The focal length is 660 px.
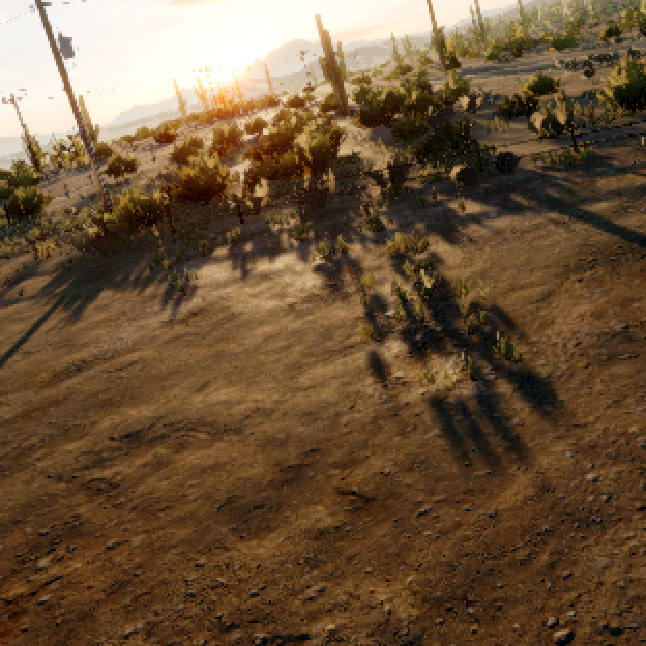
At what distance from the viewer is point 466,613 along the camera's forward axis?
17.1 feet

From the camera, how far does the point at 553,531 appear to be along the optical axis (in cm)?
559

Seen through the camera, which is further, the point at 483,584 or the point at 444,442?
the point at 444,442

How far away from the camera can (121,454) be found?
30.3 ft

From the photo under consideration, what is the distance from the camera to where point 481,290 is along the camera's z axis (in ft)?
33.4

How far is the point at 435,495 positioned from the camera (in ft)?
21.3

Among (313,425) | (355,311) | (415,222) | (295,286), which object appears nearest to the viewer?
(313,425)

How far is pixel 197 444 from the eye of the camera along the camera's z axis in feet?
28.9

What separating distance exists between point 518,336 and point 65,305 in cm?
1231

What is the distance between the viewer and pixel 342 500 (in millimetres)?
6883

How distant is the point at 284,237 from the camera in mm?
18038

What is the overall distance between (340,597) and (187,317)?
886 cm

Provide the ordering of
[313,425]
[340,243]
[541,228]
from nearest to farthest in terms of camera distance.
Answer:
1. [313,425]
2. [541,228]
3. [340,243]

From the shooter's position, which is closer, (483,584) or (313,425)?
(483,584)

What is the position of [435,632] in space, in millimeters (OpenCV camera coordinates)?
(840, 2131, 5143)

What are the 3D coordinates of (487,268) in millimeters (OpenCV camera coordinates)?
(2956, -1011, 11593)

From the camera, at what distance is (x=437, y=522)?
20.2 ft

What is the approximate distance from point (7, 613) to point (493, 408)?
4.97 metres

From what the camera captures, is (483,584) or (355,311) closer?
(483,584)

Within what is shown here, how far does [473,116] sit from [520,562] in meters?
29.5

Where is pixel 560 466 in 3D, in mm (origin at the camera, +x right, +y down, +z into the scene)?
(2202, 1280, 6227)

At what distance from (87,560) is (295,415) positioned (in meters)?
2.64

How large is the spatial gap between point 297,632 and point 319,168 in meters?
21.8
